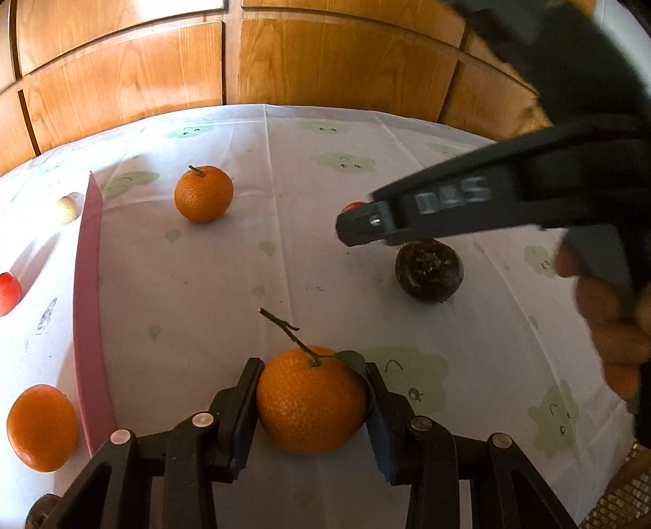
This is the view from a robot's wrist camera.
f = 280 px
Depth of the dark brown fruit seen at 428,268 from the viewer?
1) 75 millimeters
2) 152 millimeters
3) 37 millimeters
2)
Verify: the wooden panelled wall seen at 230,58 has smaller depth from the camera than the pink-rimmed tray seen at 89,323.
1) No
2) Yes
1)
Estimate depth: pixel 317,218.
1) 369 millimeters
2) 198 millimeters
2)
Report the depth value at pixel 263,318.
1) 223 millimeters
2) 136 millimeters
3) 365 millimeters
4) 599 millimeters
2)
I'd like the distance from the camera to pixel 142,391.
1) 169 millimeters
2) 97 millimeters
2)
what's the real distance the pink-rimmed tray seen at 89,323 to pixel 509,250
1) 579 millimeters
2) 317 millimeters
2)
